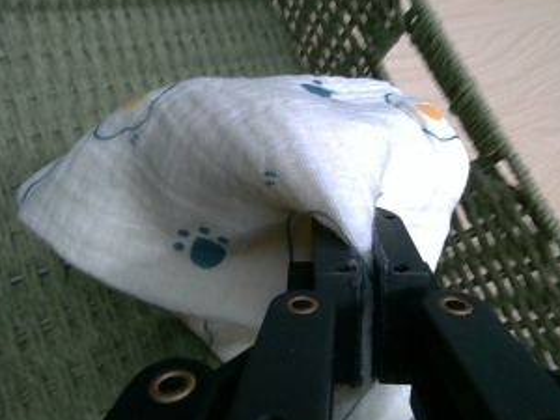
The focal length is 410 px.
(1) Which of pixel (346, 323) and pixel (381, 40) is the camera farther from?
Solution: pixel (381, 40)
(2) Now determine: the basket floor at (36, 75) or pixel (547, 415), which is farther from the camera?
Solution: basket floor at (36, 75)
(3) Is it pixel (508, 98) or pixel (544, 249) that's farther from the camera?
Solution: pixel (508, 98)
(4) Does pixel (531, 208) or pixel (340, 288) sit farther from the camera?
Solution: pixel (531, 208)
